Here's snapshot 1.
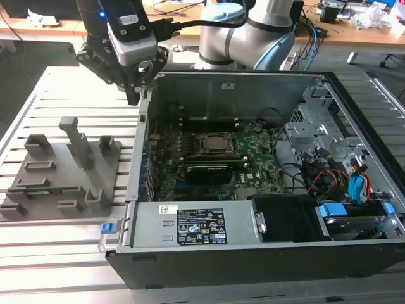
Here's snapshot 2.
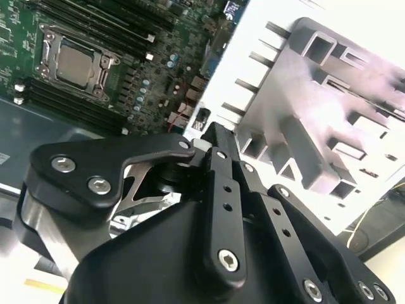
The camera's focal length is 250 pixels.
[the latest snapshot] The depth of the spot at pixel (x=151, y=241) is 68 mm.
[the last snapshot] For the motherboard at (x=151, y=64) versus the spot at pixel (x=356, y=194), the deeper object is the spot at pixel (x=356, y=194).
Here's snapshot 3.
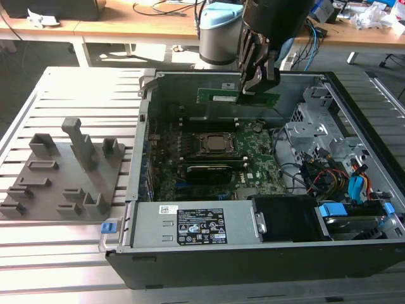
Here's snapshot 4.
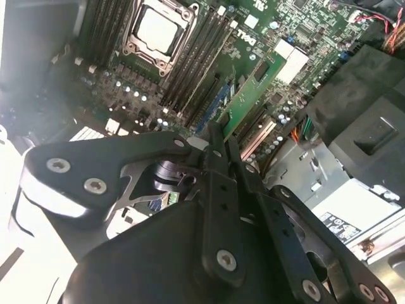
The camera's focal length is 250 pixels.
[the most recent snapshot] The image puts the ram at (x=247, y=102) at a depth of 150 mm.
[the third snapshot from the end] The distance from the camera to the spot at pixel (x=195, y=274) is 64 mm.
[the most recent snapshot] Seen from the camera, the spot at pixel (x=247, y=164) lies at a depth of 134 mm.
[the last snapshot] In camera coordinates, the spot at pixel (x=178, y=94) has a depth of 362 mm.
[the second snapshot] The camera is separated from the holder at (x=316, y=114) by 364 mm.
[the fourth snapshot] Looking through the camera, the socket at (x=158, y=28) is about 312 mm away.
